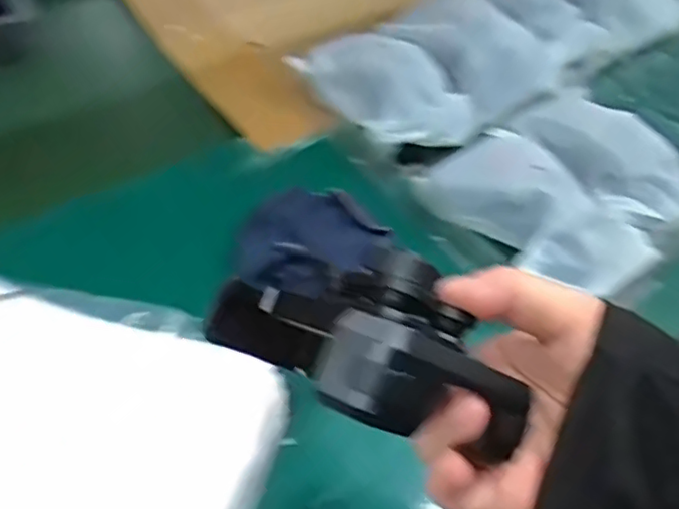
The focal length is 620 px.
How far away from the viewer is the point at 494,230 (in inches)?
18.76

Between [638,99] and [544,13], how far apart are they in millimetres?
151

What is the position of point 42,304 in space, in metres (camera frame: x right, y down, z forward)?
(-0.188, 0.031, 0.393)

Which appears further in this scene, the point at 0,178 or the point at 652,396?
the point at 0,178

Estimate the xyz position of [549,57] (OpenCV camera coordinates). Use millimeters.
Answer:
(195, -183, 577)

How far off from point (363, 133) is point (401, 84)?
5.1 centimetres

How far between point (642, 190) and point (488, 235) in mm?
124

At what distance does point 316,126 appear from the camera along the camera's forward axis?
55.0 cm

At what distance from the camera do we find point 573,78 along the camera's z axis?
59.2cm

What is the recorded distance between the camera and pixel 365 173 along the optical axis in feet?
1.68

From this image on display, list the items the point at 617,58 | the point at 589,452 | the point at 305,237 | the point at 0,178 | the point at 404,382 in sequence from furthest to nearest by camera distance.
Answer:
the point at 617,58 > the point at 0,178 > the point at 305,237 > the point at 589,452 > the point at 404,382

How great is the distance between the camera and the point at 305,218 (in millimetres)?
448

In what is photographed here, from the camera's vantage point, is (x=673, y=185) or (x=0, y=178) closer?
(x=673, y=185)

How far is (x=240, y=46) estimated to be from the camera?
0.64 m

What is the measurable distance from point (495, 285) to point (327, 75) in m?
0.37

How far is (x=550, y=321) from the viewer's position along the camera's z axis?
0.773 feet

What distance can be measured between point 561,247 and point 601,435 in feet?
0.78

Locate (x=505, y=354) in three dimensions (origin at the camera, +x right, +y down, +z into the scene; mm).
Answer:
(71, 42, 264)

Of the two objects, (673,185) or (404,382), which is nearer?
(404,382)

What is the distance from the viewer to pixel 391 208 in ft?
1.65

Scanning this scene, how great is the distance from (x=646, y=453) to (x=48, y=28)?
626 mm

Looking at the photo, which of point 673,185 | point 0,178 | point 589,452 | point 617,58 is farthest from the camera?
point 617,58

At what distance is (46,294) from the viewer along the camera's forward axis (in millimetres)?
396
